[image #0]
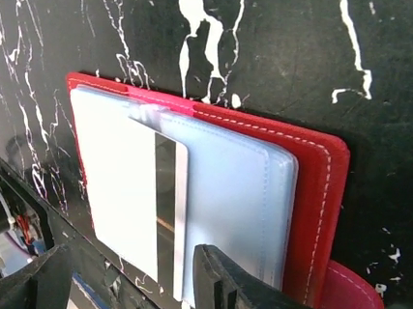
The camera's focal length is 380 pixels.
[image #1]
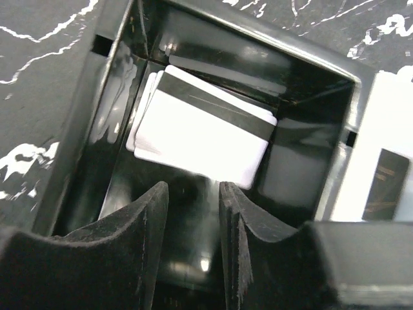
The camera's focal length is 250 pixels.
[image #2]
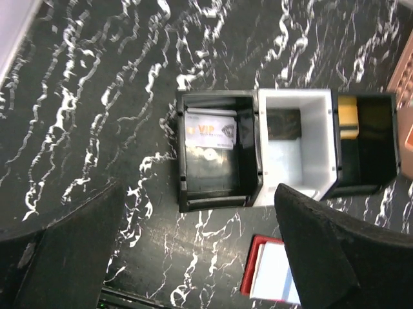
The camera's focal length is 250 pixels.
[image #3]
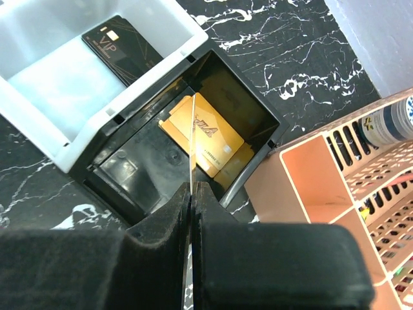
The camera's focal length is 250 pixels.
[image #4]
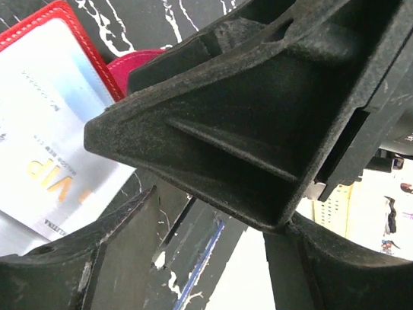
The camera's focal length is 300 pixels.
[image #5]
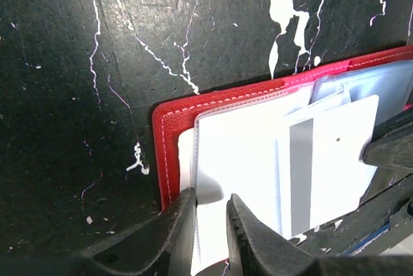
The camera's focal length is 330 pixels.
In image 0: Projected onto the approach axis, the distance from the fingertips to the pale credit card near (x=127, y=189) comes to 4 cm.
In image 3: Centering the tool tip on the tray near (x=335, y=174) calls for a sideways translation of 14 cm to the right.
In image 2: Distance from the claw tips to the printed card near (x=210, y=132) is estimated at 29 cm.
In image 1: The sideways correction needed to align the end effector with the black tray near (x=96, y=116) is 3 cm to the left.
